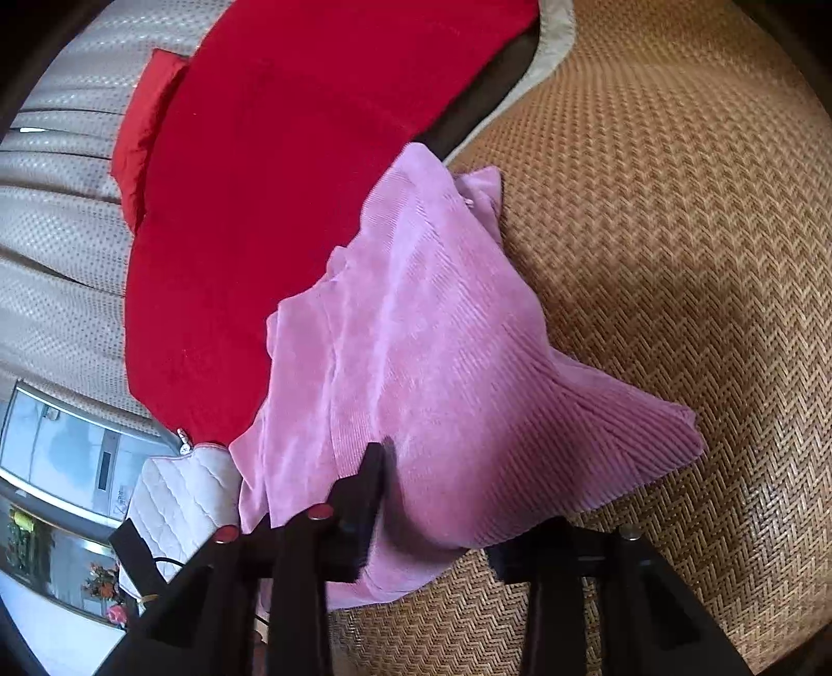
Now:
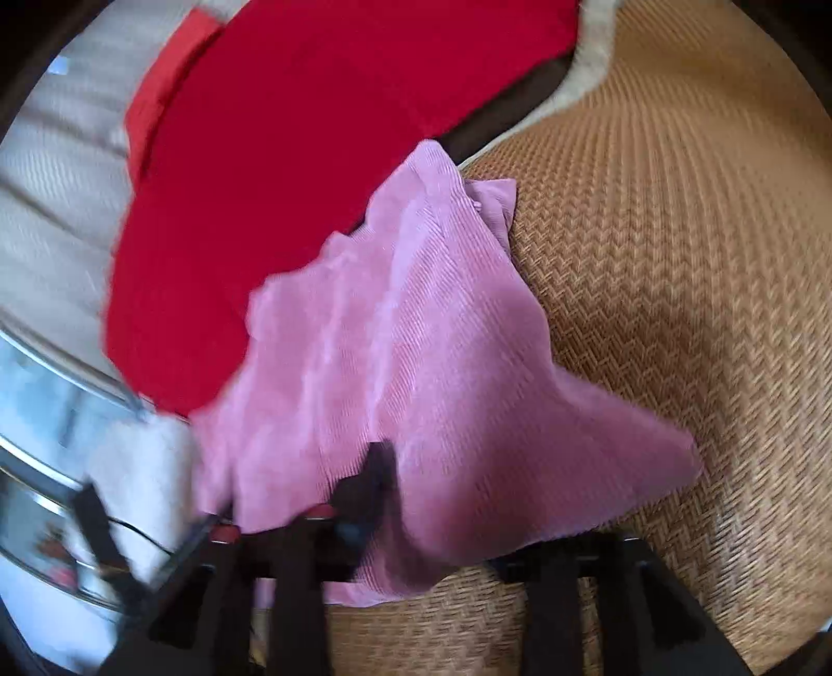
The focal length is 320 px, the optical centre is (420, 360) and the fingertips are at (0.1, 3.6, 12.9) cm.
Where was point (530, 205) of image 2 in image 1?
[519, 189]
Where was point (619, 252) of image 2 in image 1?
[613, 224]
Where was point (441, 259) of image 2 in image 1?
[435, 255]
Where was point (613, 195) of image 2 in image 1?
[600, 165]
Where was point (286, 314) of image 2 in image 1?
[300, 332]
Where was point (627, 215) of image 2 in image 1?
[616, 184]
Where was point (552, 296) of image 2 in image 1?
[552, 279]
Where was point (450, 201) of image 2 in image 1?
[441, 199]
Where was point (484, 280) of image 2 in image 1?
[477, 271]
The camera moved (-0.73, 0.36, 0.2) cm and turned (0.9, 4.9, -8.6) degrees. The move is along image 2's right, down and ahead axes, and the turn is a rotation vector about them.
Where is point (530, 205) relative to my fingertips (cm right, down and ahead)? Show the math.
Match in image 1: (519, 189)
Lens distortion: too large to triangulate
Depth by eye: about 17.3 cm
Right of the camera: about 6.8 cm
Down from the camera: about -9.6 cm
Offset = (right, down, depth) - fingertips = (6.8, -9.6, 17.3) - (0.1, 3.6, 12.9) = (6.7, -13.2, 4.4) cm
Between the fingers? no
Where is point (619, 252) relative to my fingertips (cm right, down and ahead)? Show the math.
Match in image 1: (613, 224)
Lens distortion: too large to triangulate
Depth by eye: about 12.0 cm
Right of the camera: about 9.1 cm
Down from the camera: about -5.0 cm
Offset = (right, down, depth) - fingertips = (9.1, -5.0, 12.0) - (0.1, 3.6, 12.9) = (9.0, -8.6, -0.9) cm
Between the fingers? no
